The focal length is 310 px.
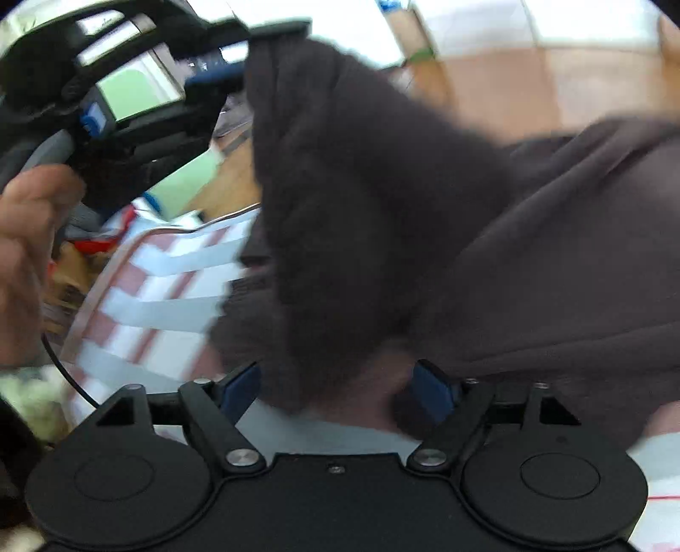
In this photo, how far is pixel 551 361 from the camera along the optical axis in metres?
0.157

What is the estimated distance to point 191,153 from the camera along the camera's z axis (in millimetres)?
151

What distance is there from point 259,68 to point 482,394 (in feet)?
0.552

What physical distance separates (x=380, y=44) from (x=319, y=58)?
4.940 feet

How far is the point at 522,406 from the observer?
0.250 ft

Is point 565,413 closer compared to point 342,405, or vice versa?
point 565,413

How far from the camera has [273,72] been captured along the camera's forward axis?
127mm

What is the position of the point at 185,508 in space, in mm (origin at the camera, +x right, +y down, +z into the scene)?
(-25, 36, 40)

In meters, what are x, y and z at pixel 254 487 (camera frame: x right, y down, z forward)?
(-0.015, 0.035, 0.049)

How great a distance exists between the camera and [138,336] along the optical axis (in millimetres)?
482

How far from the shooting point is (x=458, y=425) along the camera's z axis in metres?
0.068

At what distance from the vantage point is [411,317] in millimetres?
233

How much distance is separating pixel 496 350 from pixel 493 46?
1.380 m

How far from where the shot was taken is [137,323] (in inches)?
20.45

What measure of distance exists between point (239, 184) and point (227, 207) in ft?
0.448

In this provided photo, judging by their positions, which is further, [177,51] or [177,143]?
[177,143]

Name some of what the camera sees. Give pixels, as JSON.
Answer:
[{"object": "red-and-white checked cloth", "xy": [169, 271]}]

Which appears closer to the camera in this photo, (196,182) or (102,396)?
(102,396)
